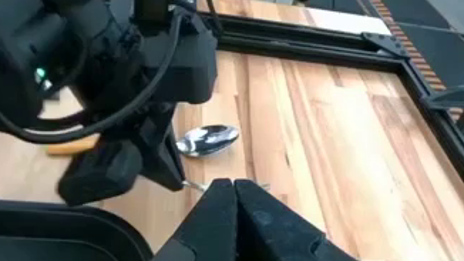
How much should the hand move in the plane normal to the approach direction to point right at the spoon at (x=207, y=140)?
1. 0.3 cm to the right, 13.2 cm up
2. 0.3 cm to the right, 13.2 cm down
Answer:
2
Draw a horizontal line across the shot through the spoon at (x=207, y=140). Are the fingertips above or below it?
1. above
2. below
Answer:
2
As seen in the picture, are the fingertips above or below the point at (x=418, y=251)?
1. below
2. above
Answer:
2
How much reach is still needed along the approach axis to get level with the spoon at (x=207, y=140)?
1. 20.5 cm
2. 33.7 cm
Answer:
2
